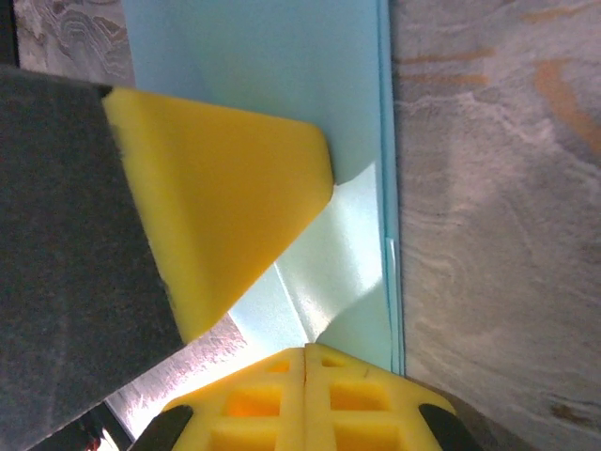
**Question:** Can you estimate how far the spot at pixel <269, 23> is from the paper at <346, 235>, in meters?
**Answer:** 0.046

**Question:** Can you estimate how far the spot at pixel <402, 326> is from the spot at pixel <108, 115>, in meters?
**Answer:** 0.061

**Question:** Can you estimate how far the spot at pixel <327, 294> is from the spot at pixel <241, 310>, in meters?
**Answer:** 0.040

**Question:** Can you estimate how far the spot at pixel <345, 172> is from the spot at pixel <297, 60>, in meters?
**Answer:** 0.024

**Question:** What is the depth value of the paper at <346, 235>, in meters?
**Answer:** 0.076

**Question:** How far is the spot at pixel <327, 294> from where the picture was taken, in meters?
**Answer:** 0.085

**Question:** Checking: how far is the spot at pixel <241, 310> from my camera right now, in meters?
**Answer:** 0.114

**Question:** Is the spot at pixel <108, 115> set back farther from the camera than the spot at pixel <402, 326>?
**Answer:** nope

